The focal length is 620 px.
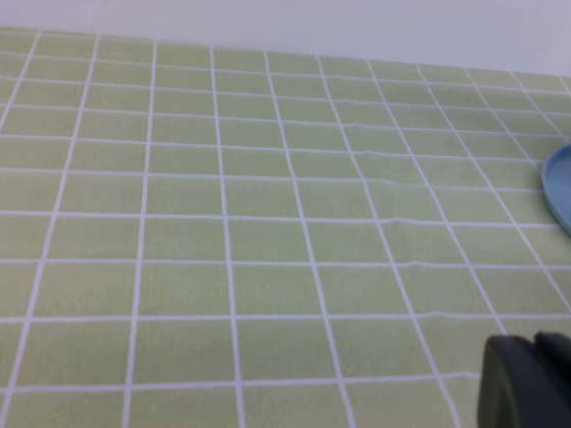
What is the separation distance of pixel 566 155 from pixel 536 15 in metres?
0.205

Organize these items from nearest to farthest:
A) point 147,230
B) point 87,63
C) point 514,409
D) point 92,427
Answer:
point 514,409 → point 92,427 → point 147,230 → point 87,63

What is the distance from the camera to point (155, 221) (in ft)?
1.272

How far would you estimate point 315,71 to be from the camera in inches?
23.38

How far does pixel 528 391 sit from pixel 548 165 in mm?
437

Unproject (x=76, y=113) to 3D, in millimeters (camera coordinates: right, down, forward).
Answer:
(-160, -78, 481)

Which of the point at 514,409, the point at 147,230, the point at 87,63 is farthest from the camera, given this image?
the point at 87,63

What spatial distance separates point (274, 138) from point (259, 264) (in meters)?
0.148

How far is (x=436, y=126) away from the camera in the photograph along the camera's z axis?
53.4 cm

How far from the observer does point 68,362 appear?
0.297 meters

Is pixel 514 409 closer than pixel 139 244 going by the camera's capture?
Yes

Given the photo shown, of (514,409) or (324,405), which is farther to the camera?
(324,405)

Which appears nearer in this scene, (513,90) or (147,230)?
(147,230)

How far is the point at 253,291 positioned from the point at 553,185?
0.265 m

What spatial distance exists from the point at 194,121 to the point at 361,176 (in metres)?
0.141

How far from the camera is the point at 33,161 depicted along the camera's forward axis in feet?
1.390

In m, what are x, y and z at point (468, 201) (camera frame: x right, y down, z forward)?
(0.132, -0.009, 0.446)

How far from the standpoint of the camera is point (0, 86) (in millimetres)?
498

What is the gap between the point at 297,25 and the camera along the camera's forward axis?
2.026ft

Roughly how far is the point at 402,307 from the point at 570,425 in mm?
274

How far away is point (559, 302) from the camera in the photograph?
1.213ft

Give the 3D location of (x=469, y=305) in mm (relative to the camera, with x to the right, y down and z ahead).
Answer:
(107, 54, 360)

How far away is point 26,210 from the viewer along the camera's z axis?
15.06 inches
